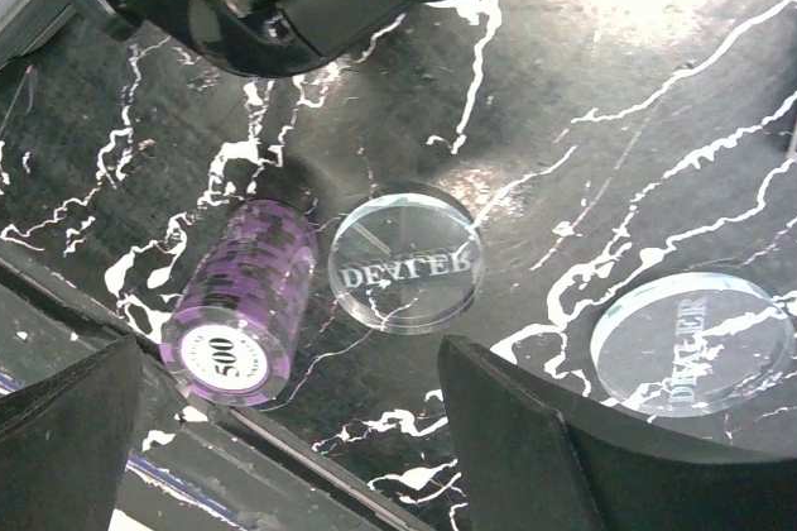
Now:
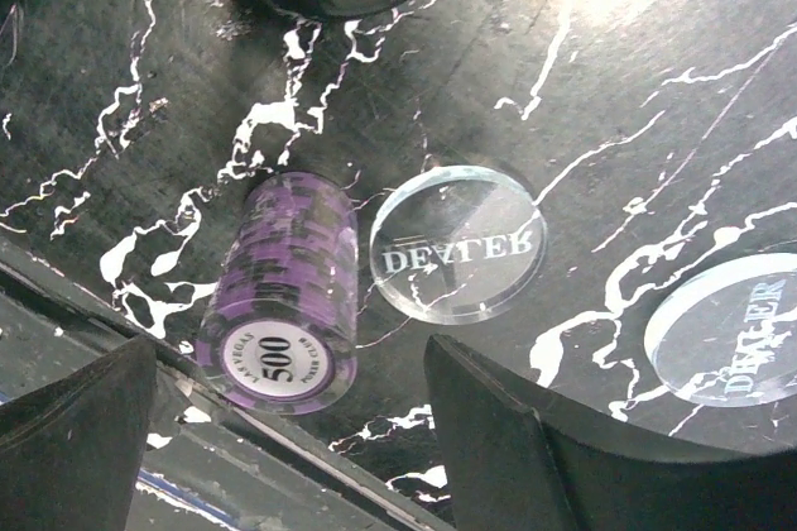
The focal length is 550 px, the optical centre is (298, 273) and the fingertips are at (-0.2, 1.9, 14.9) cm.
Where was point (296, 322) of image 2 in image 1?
[235, 326]
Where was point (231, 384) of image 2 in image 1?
[190, 379]
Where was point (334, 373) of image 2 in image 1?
[271, 370]
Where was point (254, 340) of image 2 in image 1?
[204, 341]
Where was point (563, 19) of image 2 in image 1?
[477, 69]
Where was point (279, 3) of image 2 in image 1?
[233, 64]
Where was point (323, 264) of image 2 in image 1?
[267, 279]
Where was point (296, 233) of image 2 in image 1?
[247, 252]
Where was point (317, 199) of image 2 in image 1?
[275, 223]
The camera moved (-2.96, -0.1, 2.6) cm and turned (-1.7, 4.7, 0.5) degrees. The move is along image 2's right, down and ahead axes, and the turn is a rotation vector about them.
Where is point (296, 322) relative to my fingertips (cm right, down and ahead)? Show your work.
In image 1: (235, 326)
Lens distortion: small
With the camera's turn undone = (235, 326) rotated by (1.7, -4.7, -0.5) degrees = (189, 311)
Parallax in x = 189 − 296 = -107 px
Pixels from centre = 189 − 298 = -109 px
Depth = (focal length × move right − pixels from centre × move ahead) / parallax = (550 × (-2.96) − (-109) × 2.6) / (-107) = (-1628 − (-283.4)) / (-107) = -1344.6 / (-107) = 12.6 cm
Right of the camera = (x − centre x) × depth / focal length = (296 − 298) × 12.6 / 550 = 0.0 cm
Down from the camera = (y − centre y) × depth / focal length = (322 − 273) × 12.6 / 550 = 1.1 cm
Offset = (right, down, depth) − fingertips = (0.0, 1.1, 12.6) − (-0.2, 1.9, 14.9) = (0.2, -0.8, -2.3) cm
Between the fingers? no
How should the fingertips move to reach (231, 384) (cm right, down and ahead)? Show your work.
In image 1: (190, 379)
Lens distortion: small
With the camera's turn undone = (190, 379) rotated by (1.7, -4.7, -0.5) degrees = (144, 365)
Parallax in x = 144 − 231 = -87 px
Pixels from centre = 144 − 298 = -154 px
Depth = (focal length × move right − pixels from centre × move ahead) / parallax = (550 × (-2.96) − (-154) × 2.6) / (-87) = (-1628 − (-400.4)) / (-87) = -1227.6 / (-87) = 14.1 cm
Right of the camera = (x − centre x) × depth / focal length = (231 − 298) × 14.1 / 550 = -1.7 cm
Down from the camera = (y − centre y) × depth / focal length = (384 − 273) × 14.1 / 550 = 2.8 cm
Offset = (right, down, depth) − fingertips = (-1.7, 2.8, 14.1) − (-0.2, 1.9, 14.9) = (-1.5, 0.9, -0.8) cm
Between the fingers? yes
